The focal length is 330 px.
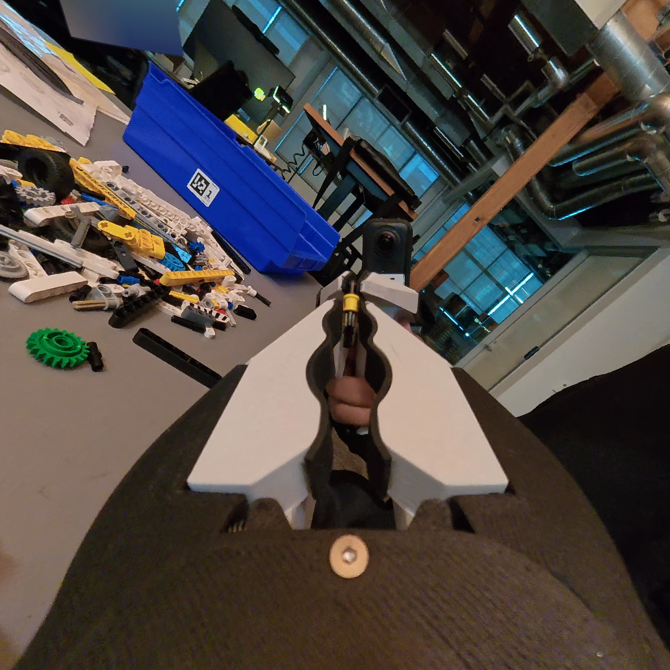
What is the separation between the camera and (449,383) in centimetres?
8.7

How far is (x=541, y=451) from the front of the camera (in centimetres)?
6.8

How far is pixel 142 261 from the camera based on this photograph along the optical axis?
24.5 cm

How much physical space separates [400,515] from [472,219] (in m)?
2.988

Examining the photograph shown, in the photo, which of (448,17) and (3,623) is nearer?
(3,623)

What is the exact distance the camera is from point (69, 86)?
0.455 meters

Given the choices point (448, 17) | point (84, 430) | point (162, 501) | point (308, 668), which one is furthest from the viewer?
point (448, 17)

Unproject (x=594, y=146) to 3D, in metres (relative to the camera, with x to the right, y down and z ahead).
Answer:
(1.962, -1.419, 2.335)

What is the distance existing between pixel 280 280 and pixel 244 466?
17.51 inches

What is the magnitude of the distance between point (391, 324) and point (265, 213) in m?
0.366

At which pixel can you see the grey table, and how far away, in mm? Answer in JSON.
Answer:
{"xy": [50, 429], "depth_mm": 132}

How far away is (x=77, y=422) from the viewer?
141 millimetres

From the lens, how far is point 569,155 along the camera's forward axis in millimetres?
2584

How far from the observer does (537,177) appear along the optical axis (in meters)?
3.438

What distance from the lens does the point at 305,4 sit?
15.796 ft

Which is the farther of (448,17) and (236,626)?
(448,17)

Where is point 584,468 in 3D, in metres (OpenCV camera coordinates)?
(0.176, 0.094, 0.219)

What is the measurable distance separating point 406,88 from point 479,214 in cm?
320.9
